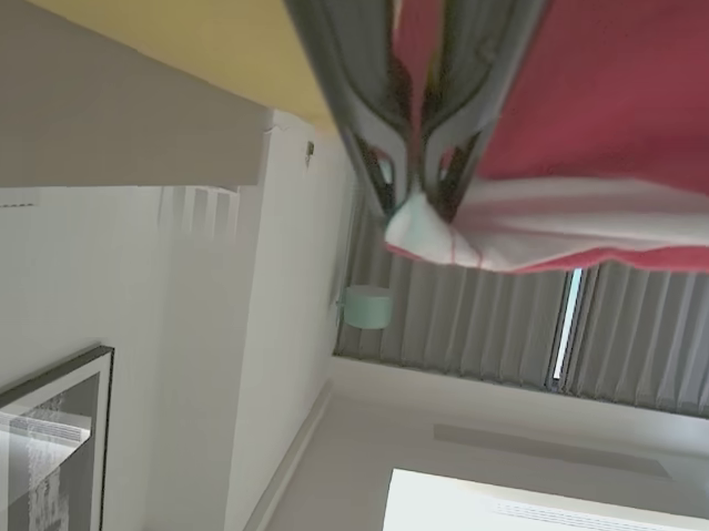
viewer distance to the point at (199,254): 1.78 m
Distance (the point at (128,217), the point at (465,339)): 2.65 m
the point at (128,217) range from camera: 1.54 m
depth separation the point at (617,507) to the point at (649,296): 0.67 m
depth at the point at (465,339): 3.71 m
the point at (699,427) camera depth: 3.47 m
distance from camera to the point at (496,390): 3.67 m
